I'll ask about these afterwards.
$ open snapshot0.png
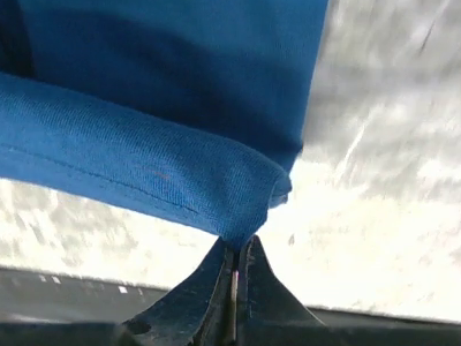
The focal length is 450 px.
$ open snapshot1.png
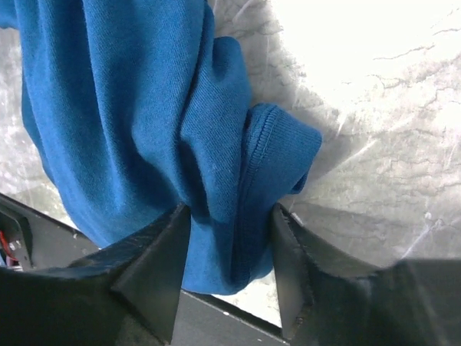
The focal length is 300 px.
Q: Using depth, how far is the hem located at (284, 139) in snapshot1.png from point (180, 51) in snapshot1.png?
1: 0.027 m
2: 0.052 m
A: 2
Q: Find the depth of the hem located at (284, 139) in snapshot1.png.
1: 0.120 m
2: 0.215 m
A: 1
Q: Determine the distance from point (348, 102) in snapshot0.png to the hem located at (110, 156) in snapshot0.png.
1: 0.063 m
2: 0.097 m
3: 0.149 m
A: 2
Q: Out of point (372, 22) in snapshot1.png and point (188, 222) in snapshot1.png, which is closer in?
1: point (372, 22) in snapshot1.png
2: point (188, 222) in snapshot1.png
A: 1
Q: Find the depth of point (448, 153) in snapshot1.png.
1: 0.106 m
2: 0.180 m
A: 1
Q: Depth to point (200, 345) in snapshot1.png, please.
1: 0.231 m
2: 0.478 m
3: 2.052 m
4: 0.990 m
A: 1
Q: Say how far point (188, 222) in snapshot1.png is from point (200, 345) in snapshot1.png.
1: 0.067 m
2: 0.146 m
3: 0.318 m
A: 2
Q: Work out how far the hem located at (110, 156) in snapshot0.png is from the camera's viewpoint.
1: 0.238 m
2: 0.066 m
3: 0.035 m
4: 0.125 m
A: 4
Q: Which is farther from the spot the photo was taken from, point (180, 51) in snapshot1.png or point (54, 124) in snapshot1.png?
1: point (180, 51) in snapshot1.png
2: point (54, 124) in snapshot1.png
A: 2
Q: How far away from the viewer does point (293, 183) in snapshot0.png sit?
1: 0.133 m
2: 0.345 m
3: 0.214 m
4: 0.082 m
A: 3
